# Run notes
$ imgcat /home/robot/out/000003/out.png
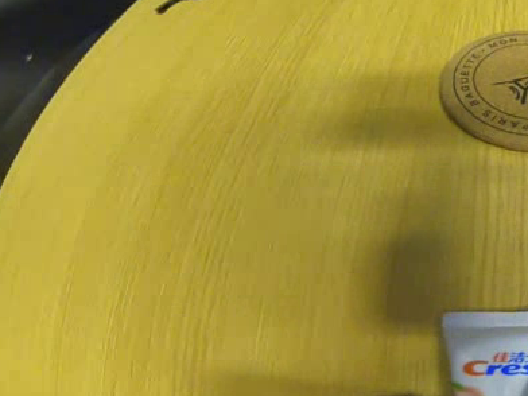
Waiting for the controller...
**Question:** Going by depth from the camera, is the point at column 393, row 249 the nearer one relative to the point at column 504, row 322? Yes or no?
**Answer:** No.

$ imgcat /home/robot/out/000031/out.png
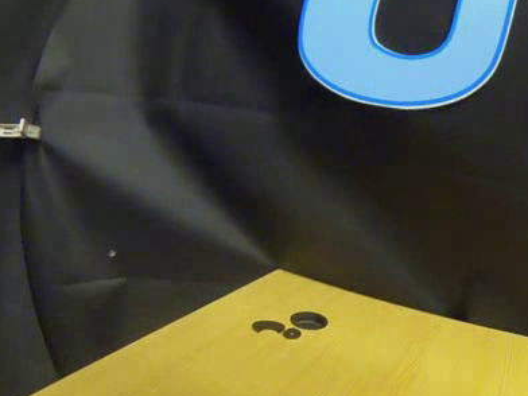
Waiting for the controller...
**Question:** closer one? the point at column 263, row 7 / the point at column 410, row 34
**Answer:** The point at column 410, row 34.

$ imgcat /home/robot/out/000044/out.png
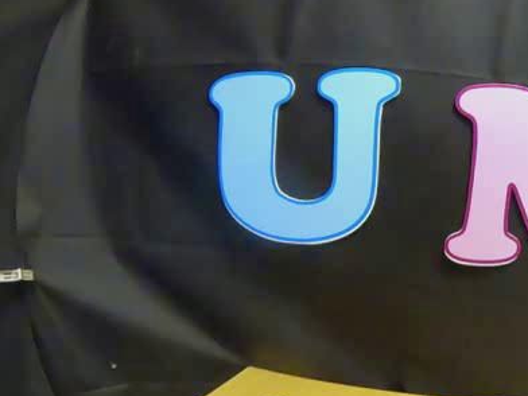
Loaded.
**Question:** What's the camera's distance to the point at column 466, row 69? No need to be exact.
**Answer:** Around 571 millimeters.

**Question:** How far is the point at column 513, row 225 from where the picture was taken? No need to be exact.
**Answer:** Around 554 millimeters.

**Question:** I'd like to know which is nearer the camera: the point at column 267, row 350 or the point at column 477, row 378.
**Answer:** The point at column 477, row 378.

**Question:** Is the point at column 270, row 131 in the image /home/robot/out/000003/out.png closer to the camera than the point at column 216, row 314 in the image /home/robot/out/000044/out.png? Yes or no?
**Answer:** Yes.

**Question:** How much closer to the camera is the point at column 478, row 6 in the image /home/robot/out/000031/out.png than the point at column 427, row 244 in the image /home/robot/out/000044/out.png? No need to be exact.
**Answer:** 182 millimeters.

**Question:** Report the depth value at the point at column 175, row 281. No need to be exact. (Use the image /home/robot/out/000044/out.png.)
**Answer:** Around 846 millimeters.

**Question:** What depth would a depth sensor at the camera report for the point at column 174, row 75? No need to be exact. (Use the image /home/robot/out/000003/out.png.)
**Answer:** Around 313 millimeters.

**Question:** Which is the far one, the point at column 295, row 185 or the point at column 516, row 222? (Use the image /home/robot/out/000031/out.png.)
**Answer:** The point at column 295, row 185.

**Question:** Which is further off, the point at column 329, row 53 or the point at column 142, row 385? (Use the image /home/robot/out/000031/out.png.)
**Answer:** The point at column 329, row 53.

